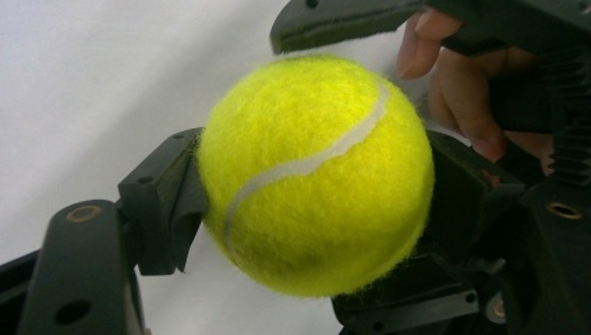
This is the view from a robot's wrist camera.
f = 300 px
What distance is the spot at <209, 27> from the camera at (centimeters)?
16.4 cm
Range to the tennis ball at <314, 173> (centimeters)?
7.3 cm
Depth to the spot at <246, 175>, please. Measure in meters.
0.077 m
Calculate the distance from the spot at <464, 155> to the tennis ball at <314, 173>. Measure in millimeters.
48 mm
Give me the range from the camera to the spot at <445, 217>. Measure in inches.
3.4 in
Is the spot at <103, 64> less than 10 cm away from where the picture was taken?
No
